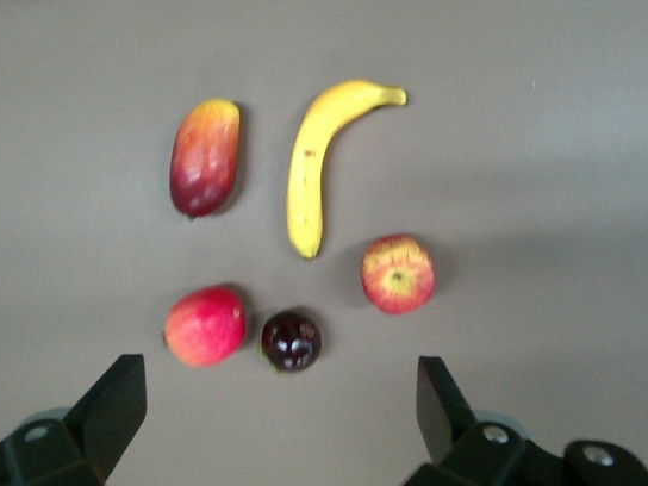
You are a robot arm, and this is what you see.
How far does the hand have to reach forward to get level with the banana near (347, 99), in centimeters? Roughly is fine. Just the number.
29
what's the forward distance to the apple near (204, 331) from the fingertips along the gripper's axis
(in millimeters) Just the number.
270
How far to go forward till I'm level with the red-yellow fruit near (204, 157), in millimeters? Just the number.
287
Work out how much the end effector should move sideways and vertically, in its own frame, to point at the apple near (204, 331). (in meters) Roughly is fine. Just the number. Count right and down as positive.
(-0.09, 0.08)
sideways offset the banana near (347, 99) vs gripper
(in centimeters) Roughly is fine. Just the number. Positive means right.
5
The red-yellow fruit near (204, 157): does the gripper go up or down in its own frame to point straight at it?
up
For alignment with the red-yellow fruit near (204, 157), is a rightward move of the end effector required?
No.
